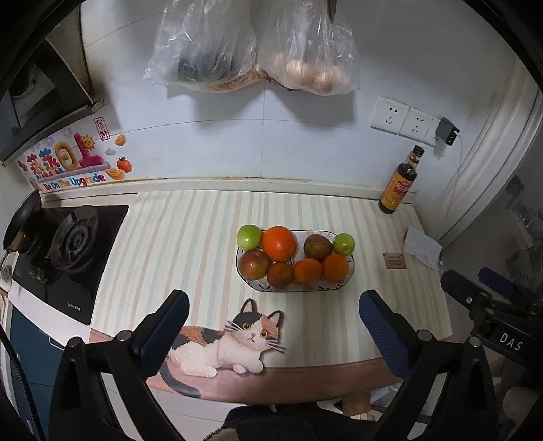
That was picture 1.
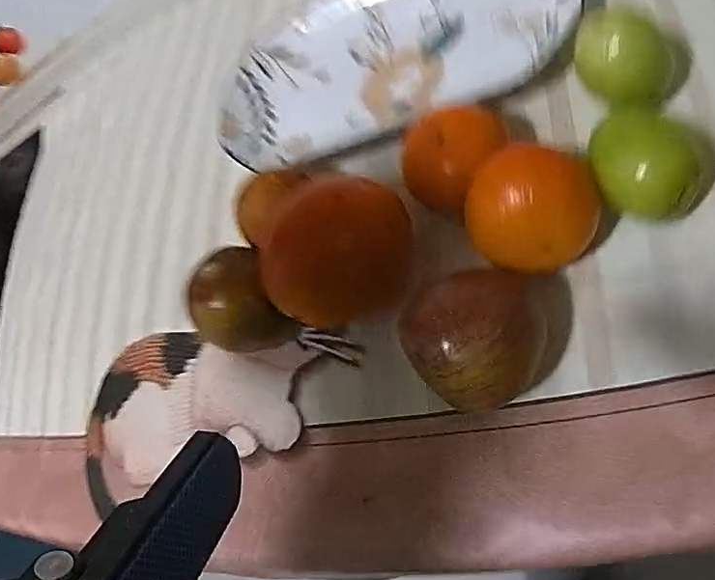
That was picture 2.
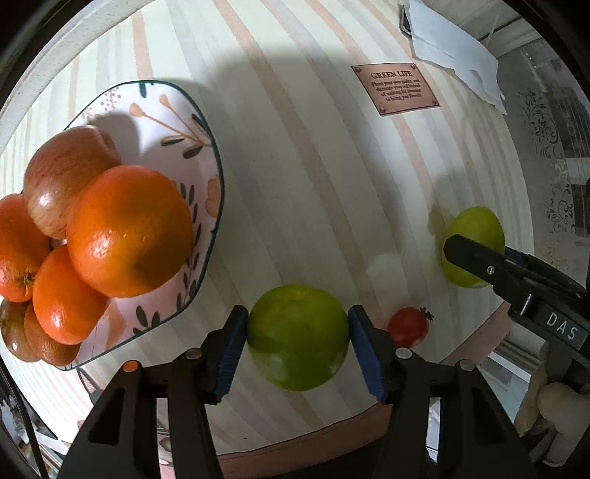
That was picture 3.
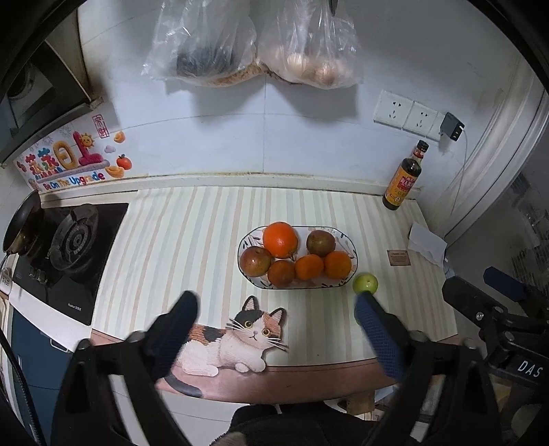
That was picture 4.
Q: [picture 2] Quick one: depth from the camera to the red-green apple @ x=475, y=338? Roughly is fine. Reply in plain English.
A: About 25 centimetres.
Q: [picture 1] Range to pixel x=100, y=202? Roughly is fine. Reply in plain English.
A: That's 55 centimetres.
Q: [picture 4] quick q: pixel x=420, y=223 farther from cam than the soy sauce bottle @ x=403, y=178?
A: yes
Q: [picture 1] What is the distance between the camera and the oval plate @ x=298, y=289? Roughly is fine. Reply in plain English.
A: I'd estimate 43 centimetres.
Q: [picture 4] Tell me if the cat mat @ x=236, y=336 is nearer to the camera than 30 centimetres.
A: no
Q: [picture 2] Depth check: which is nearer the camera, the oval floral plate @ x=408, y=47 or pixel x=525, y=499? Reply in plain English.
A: pixel x=525, y=499
